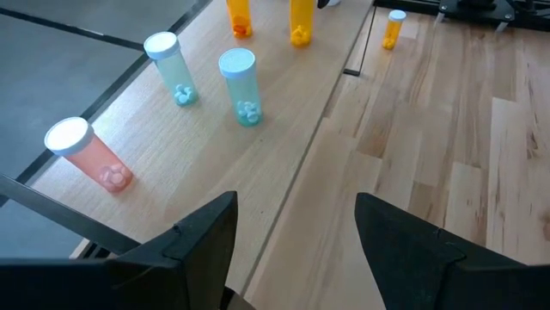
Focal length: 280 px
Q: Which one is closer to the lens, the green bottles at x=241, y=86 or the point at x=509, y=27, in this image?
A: The green bottles at x=241, y=86.
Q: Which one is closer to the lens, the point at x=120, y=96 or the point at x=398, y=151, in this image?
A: The point at x=120, y=96.
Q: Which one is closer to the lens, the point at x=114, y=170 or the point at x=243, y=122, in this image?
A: The point at x=114, y=170.
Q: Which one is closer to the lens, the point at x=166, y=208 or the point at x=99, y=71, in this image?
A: The point at x=166, y=208.
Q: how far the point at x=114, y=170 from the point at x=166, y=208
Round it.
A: Roughly 5 centimetres.
